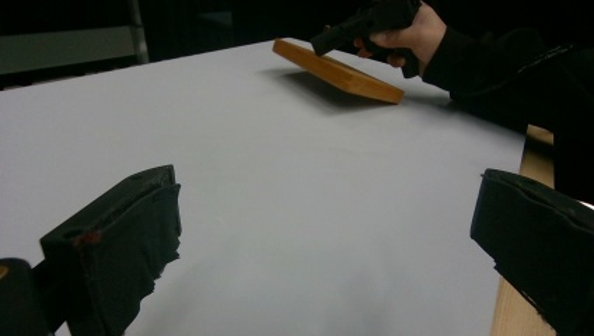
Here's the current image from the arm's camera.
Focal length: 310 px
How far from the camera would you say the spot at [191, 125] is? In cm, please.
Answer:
That's 32.1 cm.
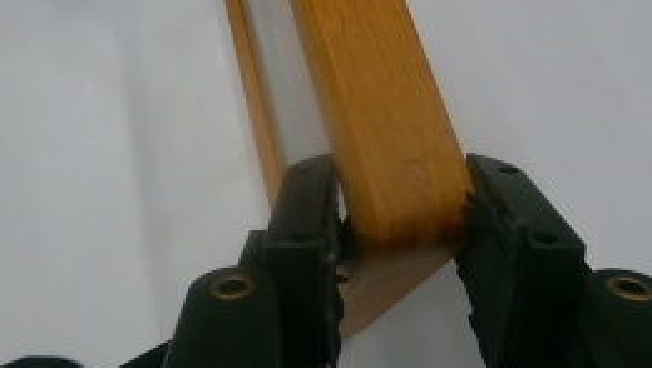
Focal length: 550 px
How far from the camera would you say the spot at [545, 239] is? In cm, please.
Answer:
That's 7.5 cm.
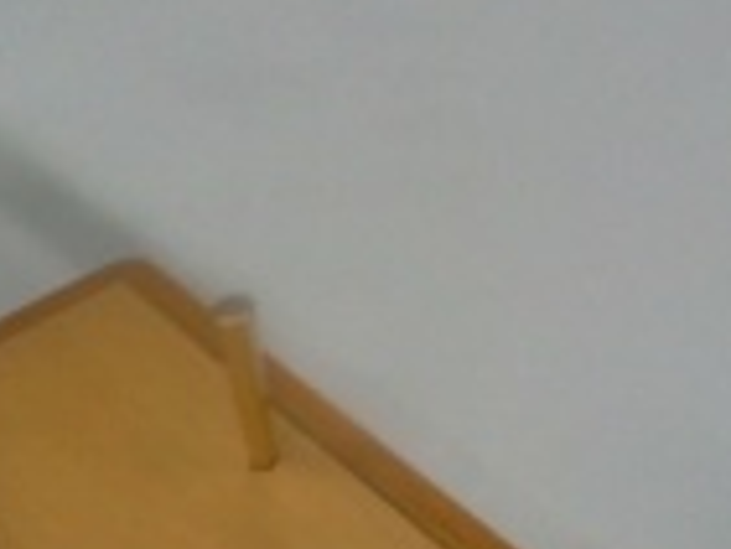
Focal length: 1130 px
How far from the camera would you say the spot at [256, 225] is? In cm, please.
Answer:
That's 33.7 cm.
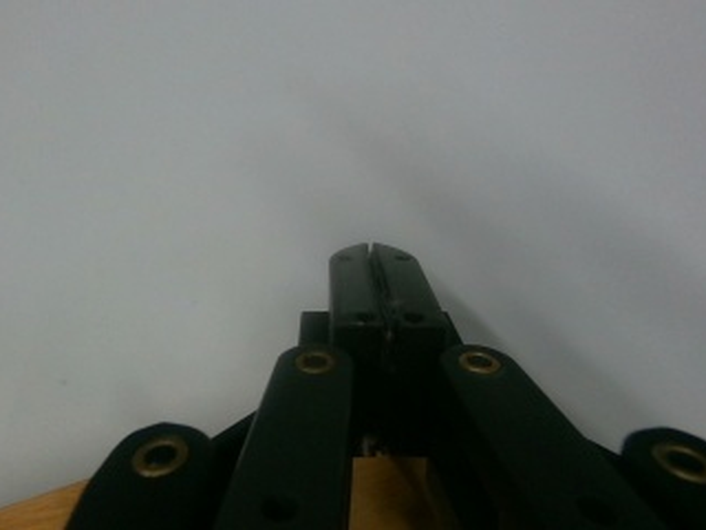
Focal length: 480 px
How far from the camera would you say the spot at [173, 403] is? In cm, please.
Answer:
That's 11.8 cm.
